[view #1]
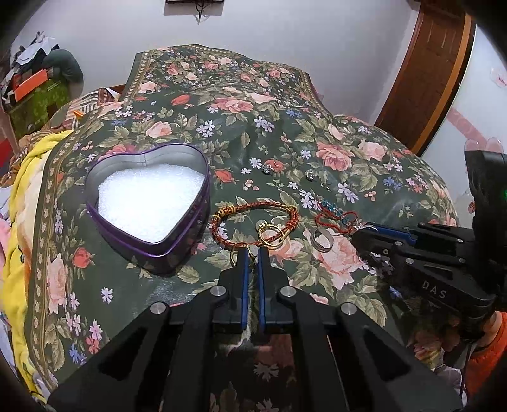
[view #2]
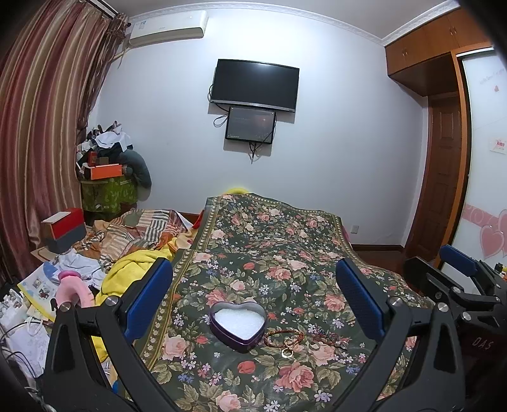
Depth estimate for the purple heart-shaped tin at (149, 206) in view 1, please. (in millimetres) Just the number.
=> 116
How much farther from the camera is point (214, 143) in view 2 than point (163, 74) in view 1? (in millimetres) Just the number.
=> 1177
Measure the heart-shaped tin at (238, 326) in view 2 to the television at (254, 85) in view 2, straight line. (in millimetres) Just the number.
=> 1685
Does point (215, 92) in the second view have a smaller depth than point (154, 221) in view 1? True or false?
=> False
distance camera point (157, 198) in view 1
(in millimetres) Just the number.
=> 121
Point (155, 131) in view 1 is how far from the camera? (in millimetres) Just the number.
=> 204
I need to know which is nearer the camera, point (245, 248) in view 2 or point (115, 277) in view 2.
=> point (115, 277) in view 2
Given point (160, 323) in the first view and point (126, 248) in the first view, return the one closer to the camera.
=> point (160, 323) in the first view
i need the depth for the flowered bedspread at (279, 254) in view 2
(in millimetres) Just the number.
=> 557
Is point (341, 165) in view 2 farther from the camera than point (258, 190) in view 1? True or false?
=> True
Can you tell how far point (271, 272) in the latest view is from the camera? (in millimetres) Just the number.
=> 457
